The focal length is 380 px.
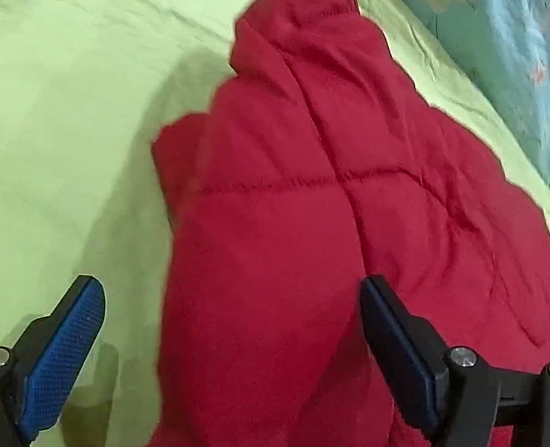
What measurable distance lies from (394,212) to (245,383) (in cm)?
8.3

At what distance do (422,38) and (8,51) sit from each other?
1.893 ft

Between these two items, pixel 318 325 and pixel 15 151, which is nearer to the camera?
pixel 318 325

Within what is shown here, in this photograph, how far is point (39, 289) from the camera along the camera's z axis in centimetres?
13.4

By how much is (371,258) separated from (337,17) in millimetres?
136

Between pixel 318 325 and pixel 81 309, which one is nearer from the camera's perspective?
pixel 81 309

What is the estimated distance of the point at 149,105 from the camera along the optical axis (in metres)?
0.202

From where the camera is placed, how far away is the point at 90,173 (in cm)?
16.7

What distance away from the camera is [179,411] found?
0.096 meters

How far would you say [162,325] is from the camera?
108mm

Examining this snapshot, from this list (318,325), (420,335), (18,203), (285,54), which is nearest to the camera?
(420,335)

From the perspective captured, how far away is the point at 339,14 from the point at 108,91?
14.0 cm

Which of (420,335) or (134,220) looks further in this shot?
(134,220)

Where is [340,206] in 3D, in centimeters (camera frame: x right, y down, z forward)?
(2.3, -0.6, 13.2)

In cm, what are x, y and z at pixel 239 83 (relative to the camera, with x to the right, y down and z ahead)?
(-1.5, -6.0, 15.4)

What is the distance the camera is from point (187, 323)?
0.104 meters

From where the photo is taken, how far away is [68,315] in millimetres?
84

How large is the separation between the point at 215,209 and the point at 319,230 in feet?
0.115

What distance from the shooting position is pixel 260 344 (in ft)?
0.346

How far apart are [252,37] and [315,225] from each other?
104 mm

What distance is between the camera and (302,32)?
0.170 m

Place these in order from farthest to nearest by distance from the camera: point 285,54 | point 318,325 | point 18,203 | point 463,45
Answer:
1. point 463,45
2. point 285,54
3. point 18,203
4. point 318,325

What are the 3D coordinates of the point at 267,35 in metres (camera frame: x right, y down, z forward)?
(-0.002, -0.093, 0.169)
